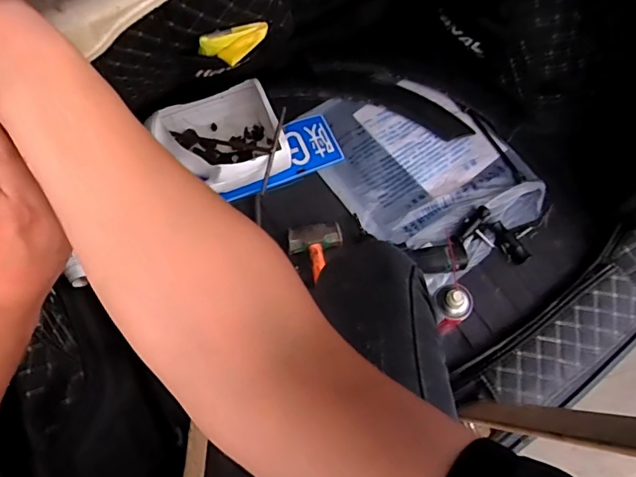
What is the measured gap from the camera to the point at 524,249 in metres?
0.979

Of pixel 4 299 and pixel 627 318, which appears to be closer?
pixel 4 299

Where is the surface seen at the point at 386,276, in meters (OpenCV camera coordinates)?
(0.066, 0.036, 0.462)

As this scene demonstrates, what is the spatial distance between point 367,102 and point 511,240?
1.470 ft

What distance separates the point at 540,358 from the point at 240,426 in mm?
797

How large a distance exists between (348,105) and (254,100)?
0.215 m

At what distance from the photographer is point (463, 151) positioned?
42.72 inches

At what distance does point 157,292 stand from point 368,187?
846 millimetres

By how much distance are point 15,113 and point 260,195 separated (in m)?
0.761

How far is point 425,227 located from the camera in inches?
39.78

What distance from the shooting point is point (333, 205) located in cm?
104.2

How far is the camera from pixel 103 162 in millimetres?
249

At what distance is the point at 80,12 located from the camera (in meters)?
0.323

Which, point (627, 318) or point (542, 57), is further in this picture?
point (542, 57)

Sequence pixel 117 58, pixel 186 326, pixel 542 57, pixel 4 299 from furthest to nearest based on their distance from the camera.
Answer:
pixel 542 57, pixel 117 58, pixel 4 299, pixel 186 326

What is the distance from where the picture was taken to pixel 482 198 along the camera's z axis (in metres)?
1.042

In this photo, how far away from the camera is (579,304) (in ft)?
3.015

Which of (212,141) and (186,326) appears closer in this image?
(186,326)

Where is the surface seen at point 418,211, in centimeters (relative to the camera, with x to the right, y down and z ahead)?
(21.4, -5.8, 102.3)

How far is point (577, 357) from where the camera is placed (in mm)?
888

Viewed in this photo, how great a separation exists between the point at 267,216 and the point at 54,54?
2.456 feet

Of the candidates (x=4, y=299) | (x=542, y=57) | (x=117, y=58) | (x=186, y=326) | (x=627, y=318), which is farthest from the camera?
(x=542, y=57)

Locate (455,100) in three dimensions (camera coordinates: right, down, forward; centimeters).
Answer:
(32.1, -32.4, 112.5)
